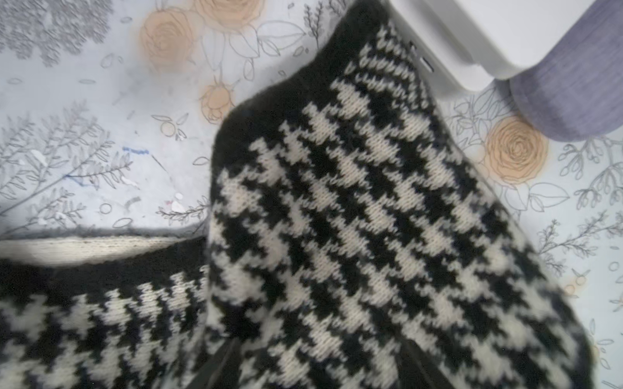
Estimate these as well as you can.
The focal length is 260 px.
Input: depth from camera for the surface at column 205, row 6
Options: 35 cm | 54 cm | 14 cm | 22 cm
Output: 14 cm
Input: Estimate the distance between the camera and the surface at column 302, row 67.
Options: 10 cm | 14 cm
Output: 14 cm
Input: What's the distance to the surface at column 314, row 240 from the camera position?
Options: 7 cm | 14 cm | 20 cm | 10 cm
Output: 14 cm
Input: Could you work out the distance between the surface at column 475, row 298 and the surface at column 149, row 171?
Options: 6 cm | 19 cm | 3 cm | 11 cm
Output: 19 cm
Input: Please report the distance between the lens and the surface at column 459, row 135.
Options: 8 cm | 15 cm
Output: 15 cm
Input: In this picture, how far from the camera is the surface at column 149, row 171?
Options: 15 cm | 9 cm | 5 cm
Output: 15 cm
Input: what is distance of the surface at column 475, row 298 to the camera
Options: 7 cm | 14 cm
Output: 14 cm
